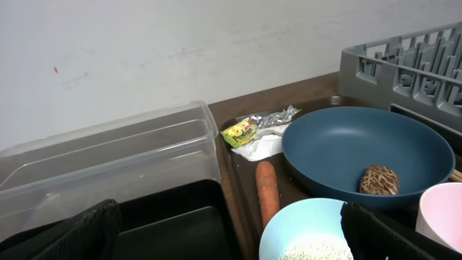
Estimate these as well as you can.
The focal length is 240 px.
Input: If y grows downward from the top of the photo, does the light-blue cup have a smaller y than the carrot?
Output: no
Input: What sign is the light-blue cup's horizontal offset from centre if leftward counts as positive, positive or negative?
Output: negative
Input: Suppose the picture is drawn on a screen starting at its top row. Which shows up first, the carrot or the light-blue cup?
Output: the carrot
